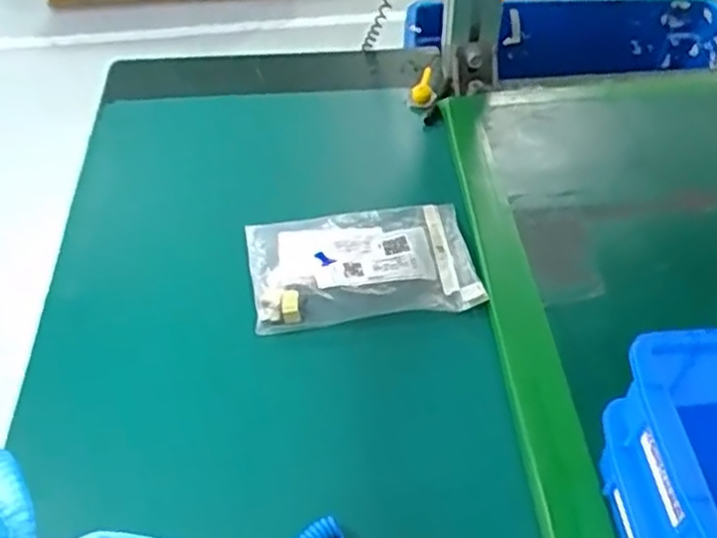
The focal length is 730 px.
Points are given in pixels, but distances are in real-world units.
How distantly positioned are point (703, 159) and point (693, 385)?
249 millimetres

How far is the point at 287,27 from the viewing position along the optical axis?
1578 mm

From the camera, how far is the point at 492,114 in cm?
55.9

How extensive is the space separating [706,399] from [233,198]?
494 mm

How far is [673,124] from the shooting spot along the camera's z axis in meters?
0.53

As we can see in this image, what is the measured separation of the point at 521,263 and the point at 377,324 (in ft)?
0.32

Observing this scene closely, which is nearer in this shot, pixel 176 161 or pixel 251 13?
pixel 176 161

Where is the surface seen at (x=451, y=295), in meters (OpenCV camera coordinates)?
(0.059, 0.017, 0.463)

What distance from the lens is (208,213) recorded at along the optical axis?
736mm

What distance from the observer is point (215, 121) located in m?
0.60

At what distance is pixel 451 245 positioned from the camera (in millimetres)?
482

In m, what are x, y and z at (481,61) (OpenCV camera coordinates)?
(0.098, -0.167, 0.583)

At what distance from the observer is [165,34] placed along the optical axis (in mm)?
1410

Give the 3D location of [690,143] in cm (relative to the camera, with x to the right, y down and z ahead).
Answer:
(23.8, -9.0, 52.1)

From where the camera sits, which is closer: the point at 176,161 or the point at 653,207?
the point at 653,207

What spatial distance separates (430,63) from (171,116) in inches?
8.66

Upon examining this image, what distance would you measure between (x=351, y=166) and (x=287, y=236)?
0.24 meters

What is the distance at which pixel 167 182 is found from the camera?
694mm

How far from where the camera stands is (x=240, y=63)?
611 mm

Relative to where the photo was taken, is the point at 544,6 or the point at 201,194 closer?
the point at 201,194

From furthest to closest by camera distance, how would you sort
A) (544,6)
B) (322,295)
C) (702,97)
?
(544,6) → (702,97) → (322,295)

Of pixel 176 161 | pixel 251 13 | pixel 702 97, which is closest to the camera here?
pixel 702 97

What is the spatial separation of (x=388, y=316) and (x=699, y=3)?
779 mm
